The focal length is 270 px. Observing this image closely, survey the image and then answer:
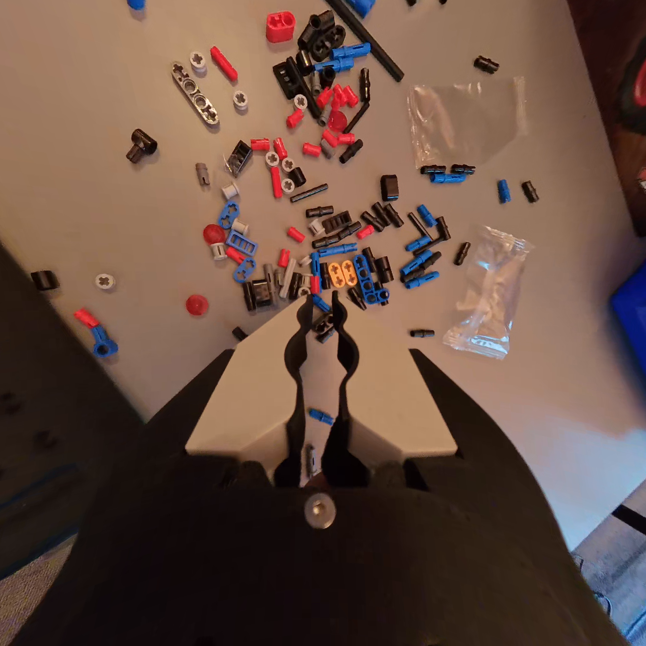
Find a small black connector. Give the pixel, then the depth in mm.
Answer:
(323, 323), 166 mm

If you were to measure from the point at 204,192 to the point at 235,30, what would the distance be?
3.36 inches

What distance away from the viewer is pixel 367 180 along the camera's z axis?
16.9cm

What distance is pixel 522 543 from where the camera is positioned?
0.159 ft

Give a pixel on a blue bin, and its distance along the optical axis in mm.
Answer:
(629, 314), 220 mm

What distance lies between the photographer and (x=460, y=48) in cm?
17.5

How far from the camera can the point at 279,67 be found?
5.81 inches

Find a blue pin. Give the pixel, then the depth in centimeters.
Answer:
(322,416), 17.1 centimeters

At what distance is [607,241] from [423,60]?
20.6 cm

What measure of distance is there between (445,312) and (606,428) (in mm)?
207

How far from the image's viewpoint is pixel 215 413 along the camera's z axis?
7.2cm

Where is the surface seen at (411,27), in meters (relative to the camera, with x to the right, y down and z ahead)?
(0.054, -0.181, 0.166)

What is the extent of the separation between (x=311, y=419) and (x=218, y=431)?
0.377 feet

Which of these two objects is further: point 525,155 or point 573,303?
point 573,303

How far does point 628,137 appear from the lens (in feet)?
0.667

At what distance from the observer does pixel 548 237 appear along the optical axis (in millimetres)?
209

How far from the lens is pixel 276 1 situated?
0.146m

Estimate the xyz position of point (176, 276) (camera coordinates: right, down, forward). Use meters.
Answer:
(-0.079, -0.025, 0.146)

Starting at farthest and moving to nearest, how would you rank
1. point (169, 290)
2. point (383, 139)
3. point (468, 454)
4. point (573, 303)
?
1. point (573, 303)
2. point (383, 139)
3. point (169, 290)
4. point (468, 454)

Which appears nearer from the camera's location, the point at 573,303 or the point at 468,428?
the point at 468,428
